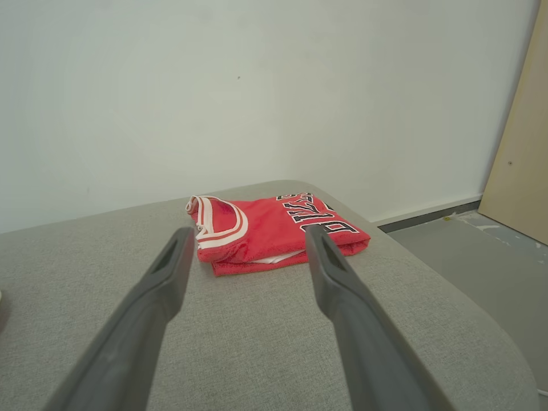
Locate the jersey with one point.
(270, 234)

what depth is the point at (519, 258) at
Along the camera's viewing axis, the point at (519, 258) is 80.3 centimeters out.

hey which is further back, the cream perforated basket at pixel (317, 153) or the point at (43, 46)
The camera can't see the cream perforated basket from here.

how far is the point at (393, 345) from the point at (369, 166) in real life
The actual distance between the point at (369, 166) and the point at (393, 345) is close to 81.6 centimeters.

